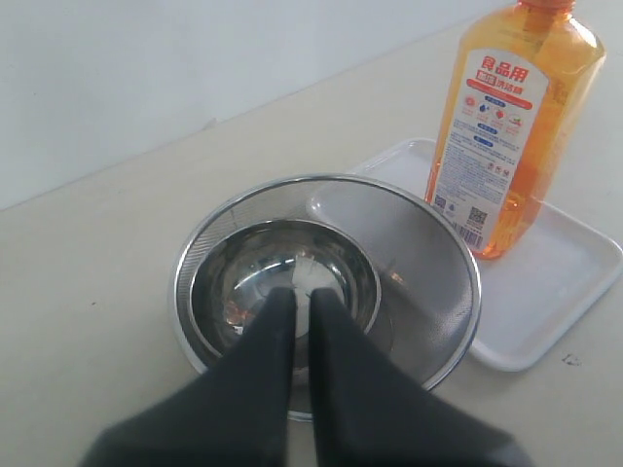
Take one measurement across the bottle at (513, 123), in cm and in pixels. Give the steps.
True size ≈ 9.4 cm
Edges: (447, 95), (563, 145)
Size in the image = √((563 - 447)² + (145 - 95)²) = 126 px
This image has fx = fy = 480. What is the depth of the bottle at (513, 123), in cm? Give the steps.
Distance = focal length × true size / size in the image = 480 × 9.4 / 126 = 35.8 cm
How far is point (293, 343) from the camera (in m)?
0.094
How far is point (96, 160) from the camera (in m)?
0.546
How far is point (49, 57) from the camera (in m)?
0.454
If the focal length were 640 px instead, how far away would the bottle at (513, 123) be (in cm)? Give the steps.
Distance = focal length × true size / size in the image = 640 × 9.4 / 126 = 47.7 cm
